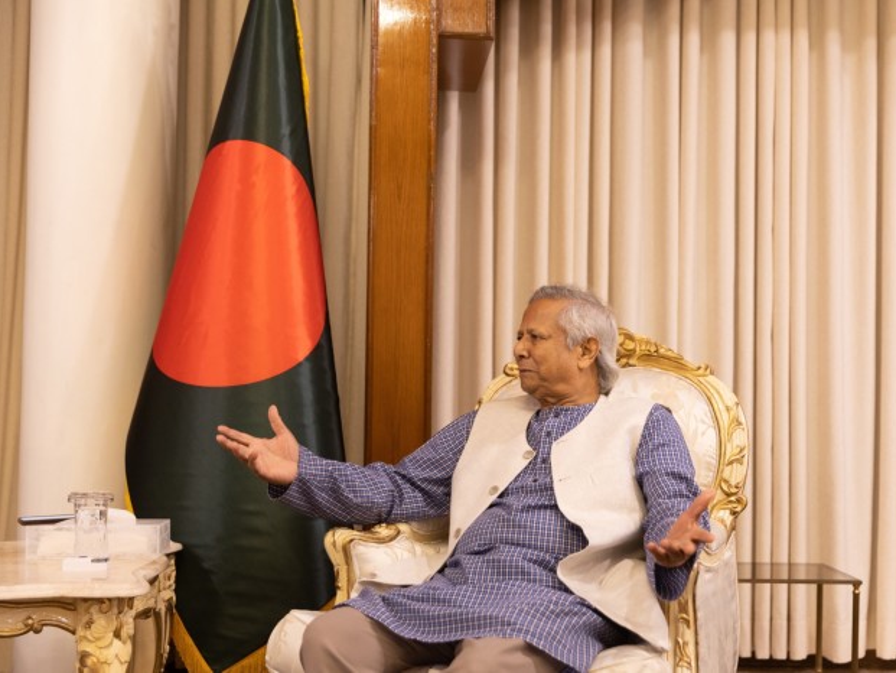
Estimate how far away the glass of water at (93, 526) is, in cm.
254.3
